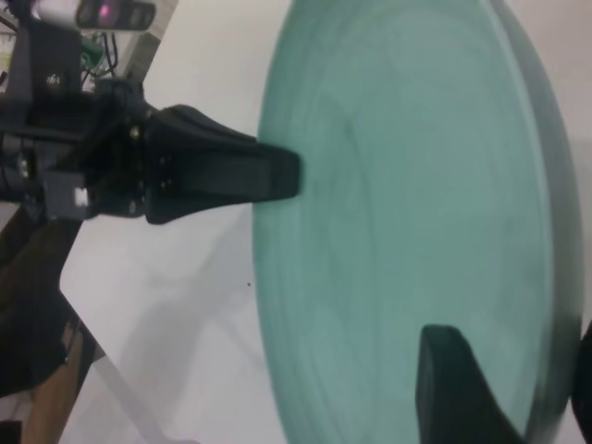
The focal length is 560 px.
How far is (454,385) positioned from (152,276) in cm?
59.5

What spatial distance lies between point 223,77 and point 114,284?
0.976 feet

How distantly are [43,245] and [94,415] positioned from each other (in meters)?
0.83

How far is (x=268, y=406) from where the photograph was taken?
1.487 feet

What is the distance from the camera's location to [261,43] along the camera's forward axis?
2.097 feet

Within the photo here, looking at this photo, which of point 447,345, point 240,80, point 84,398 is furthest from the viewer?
point 84,398

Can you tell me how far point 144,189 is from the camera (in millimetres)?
305

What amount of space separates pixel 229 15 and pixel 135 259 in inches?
13.06

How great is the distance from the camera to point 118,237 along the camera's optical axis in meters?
0.77

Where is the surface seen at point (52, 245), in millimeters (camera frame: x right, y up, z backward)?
(-922, -73, -2189)

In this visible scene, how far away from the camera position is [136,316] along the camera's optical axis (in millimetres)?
656

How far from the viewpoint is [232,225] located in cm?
57.2

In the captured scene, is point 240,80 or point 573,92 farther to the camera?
point 240,80

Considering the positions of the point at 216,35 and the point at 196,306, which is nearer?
the point at 196,306

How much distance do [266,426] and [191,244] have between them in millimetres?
240

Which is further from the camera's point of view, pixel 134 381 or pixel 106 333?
pixel 106 333

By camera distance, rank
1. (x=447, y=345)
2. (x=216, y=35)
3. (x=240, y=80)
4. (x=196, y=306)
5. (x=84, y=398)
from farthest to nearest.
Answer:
(x=84, y=398)
(x=216, y=35)
(x=240, y=80)
(x=196, y=306)
(x=447, y=345)

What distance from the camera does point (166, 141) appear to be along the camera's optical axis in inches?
11.76

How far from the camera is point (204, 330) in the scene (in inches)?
21.63

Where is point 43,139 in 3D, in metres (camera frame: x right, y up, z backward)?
(-0.130, 0.046, -0.298)

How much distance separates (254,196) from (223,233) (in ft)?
0.92

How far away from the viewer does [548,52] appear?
0.37 metres

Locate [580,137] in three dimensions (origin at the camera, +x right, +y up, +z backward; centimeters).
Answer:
(17.0, 5.3, -33.5)
